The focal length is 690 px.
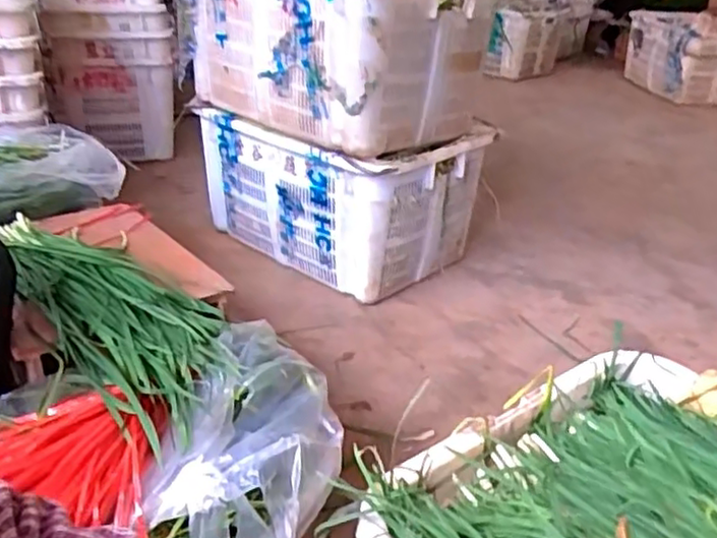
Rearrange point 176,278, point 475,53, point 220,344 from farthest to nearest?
point 475,53 > point 176,278 > point 220,344

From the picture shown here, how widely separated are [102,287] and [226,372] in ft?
0.795

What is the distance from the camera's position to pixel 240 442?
0.840 m

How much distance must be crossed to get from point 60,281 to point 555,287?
1.265 meters

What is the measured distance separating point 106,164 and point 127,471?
2.648ft

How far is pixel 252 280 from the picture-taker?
183.4cm

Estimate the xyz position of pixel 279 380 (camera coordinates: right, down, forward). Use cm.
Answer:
(-10.7, 15.1, 93.7)

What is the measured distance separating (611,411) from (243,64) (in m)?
1.027

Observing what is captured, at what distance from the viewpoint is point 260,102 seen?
1.503 m

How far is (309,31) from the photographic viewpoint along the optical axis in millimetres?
1310

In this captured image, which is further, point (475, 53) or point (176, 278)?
point (475, 53)

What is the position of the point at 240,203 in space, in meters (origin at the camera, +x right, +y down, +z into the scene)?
(-0.293, -0.161, 1.734)

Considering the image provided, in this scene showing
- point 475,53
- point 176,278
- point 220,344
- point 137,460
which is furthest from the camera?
point 475,53

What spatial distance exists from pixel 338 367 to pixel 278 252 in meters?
0.425

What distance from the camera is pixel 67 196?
132.2cm

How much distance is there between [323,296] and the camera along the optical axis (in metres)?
1.698

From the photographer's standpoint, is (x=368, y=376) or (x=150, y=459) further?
(x=368, y=376)

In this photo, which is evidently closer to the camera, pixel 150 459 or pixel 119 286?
pixel 150 459

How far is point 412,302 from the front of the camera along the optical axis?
5.426 feet

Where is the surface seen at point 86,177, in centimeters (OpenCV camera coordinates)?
(-53.0, -17.8, 136.7)

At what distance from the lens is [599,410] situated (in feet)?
2.683

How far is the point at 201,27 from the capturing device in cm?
153.0

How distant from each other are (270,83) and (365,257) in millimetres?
425
